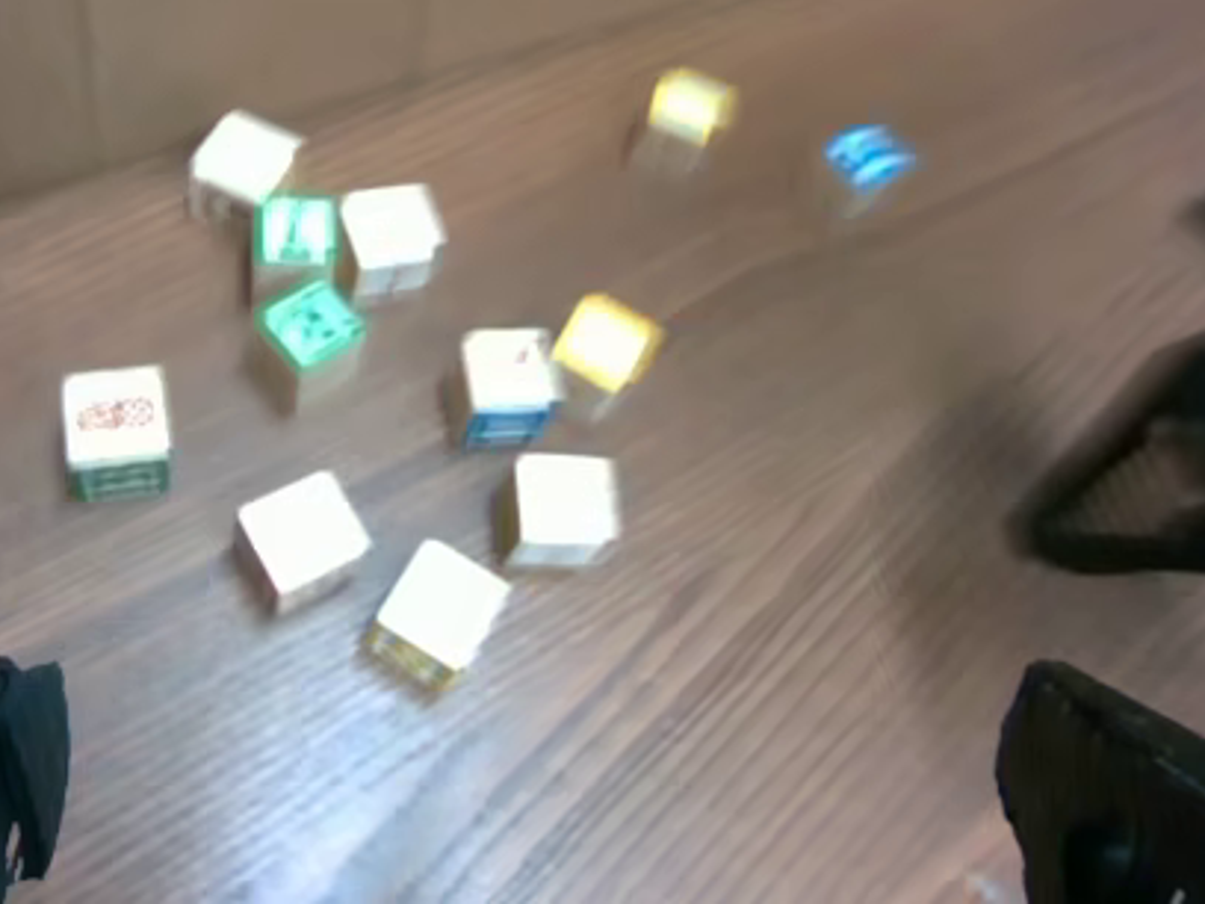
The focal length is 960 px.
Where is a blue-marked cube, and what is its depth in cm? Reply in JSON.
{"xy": [506, 376], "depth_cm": 34.8}
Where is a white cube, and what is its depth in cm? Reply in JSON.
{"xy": [302, 533], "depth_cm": 29.9}
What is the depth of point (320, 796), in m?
0.29
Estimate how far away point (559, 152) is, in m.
0.46
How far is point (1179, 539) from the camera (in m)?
0.26
